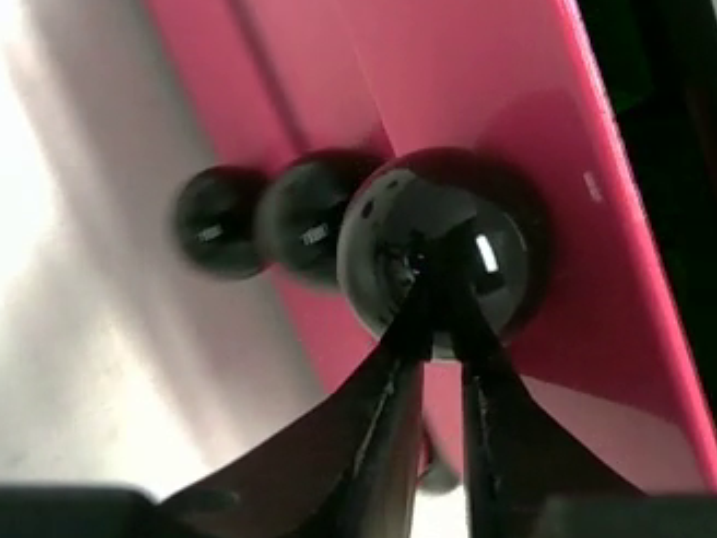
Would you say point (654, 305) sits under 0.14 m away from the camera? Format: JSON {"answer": true}
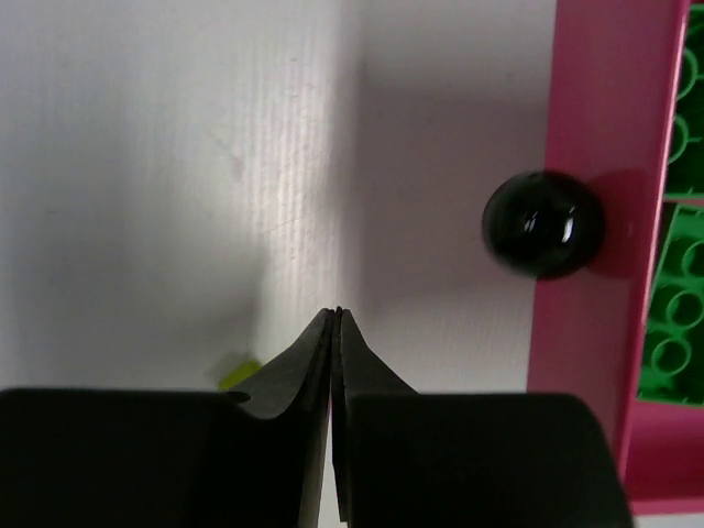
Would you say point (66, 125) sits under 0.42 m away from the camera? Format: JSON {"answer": true}
